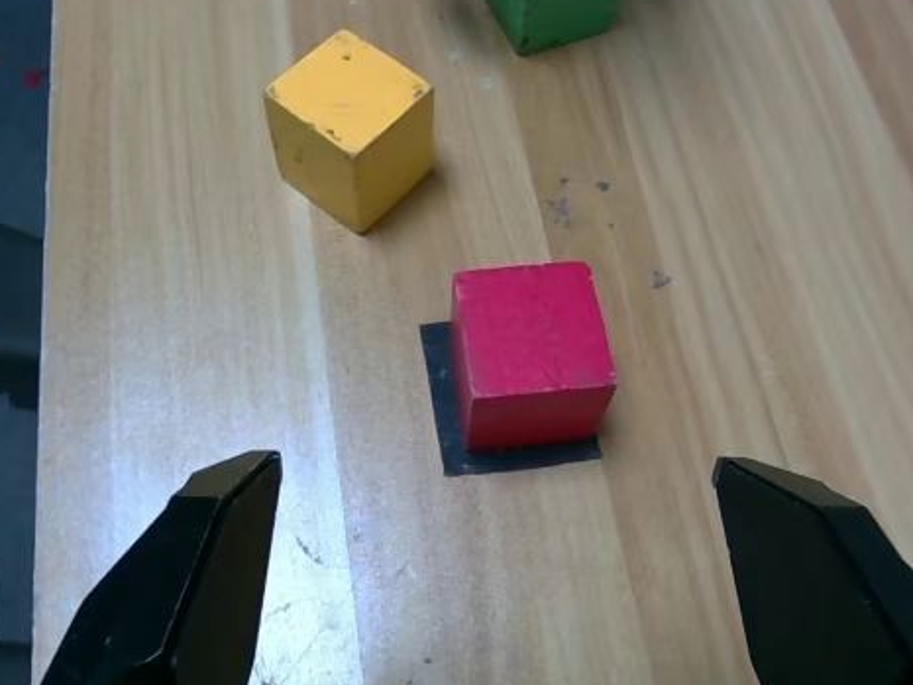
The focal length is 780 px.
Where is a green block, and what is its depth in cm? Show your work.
Position in the image: (546, 10)
Opposite edges: (495, 13), (615, 13)
Span in pixels = 615 - 495 = 120 px
Physical span ~ 4.7 cm
Depth = focal length * physical span / span in pixels = 780 * 4.7 / 120 = 30.6 cm
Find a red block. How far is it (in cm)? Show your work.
Position in the image: (533, 360)
Opposite edges: (524, 265), (542, 443)
Span in pixels = sqrt((542 - 524)**2 + (443 - 265)**2) = 179 px
Physical span ~ 5.3 cm
Depth = focal length * physical span / span in pixels = 780 * 5.3 / 179 = 23.1 cm
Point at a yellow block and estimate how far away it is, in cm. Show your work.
Position in the image: (350, 110)
Opposite edges: (295, 66), (409, 188)
Span in pixels = sqrt((409 - 295)**2 + (188 - 66)**2) = 167 px
Physical span ~ 5.4 cm
Depth = focal length * physical span / span in pixels = 780 * 5.4 / 167 = 25.2 cm
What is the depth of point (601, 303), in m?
0.264
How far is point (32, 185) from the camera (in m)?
1.194
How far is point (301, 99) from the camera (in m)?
0.246
